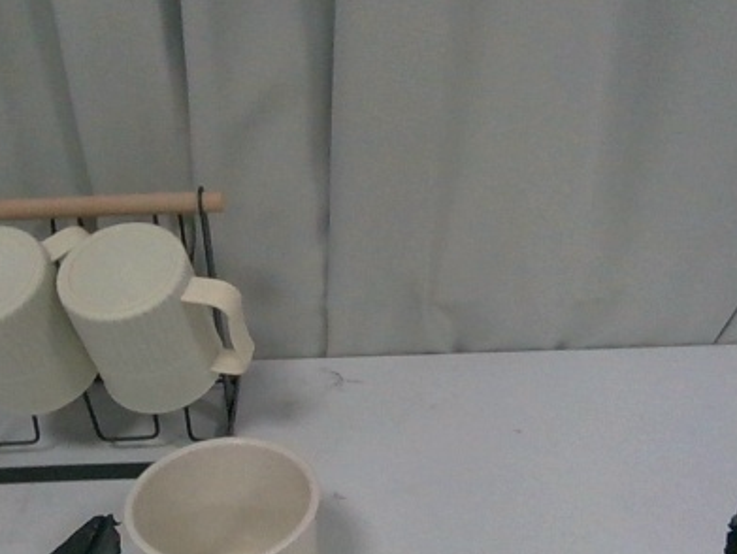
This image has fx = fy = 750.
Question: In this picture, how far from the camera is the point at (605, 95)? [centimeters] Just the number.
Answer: 52.1

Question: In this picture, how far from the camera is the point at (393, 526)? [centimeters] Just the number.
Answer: 44.9

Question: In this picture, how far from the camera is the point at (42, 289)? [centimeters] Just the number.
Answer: 40.6

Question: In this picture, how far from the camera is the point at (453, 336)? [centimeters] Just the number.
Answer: 62.5

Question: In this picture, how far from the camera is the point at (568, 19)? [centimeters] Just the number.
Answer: 49.5

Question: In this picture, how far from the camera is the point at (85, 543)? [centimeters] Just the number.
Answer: 8.5

